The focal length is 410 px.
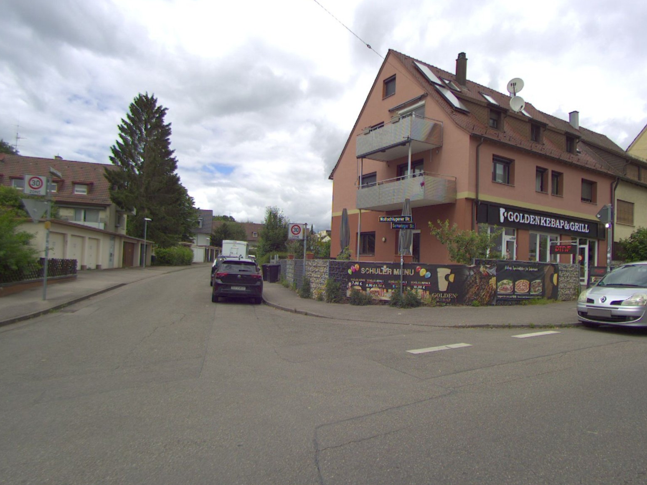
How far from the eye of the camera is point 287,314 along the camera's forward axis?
11.0 meters

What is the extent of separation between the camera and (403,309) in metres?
11.7

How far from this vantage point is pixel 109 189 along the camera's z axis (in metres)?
42.8

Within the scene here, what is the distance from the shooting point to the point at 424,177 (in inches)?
720

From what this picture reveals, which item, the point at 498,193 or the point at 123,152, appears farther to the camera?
the point at 123,152

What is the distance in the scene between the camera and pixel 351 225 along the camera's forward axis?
2610 centimetres

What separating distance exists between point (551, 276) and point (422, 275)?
4.84 metres

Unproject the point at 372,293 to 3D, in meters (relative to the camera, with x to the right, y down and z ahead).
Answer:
(1.60, 1.60, 13.37)

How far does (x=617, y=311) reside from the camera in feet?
29.6

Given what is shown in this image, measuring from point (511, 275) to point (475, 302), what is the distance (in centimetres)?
169

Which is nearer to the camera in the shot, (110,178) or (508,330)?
(508,330)

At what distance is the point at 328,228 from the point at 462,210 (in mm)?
11230

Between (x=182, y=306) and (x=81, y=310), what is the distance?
2.53m

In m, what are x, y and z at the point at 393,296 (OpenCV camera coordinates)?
(2.20, 1.65, 12.95)

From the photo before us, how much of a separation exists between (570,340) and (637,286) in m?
2.27

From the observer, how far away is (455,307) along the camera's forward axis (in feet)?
38.5

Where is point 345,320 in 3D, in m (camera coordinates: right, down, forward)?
(0.53, 1.83, 10.00)

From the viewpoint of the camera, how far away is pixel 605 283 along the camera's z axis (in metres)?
9.63

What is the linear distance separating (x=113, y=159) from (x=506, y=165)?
133ft

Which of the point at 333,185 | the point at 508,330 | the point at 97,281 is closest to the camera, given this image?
the point at 508,330

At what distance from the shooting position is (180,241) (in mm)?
56612

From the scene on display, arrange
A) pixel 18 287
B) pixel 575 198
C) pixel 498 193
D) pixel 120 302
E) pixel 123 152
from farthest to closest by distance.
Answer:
pixel 123 152, pixel 575 198, pixel 498 193, pixel 18 287, pixel 120 302

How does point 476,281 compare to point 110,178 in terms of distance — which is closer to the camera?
point 476,281
